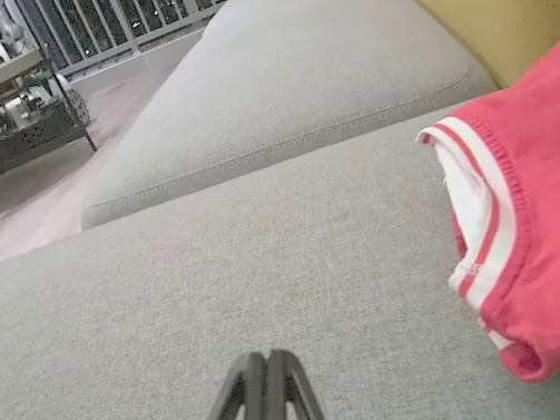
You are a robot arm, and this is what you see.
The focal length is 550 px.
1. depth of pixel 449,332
The camera is 22.6 cm from pixel 449,332.
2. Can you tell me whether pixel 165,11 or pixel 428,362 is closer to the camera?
Pixel 428,362 is nearer the lens.
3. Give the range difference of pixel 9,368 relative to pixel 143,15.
-313.7 cm, approximately.
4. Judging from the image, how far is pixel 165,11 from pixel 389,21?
The distance is about 289.1 cm.
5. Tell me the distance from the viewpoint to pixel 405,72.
I'd estimate 65.9 cm.
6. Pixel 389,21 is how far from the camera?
Approximately 85.3 cm.
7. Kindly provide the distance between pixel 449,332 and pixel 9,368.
Best guess: 25.8 cm.
